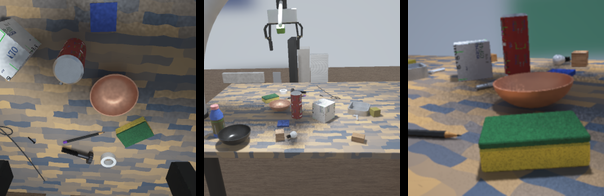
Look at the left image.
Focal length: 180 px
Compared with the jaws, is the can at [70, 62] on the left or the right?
Left
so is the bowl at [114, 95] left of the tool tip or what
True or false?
False
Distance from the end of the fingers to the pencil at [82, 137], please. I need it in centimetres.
43.4 cm
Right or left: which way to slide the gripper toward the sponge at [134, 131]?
Right
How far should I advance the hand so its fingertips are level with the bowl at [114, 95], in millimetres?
334 mm
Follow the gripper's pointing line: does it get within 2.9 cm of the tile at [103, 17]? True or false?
False
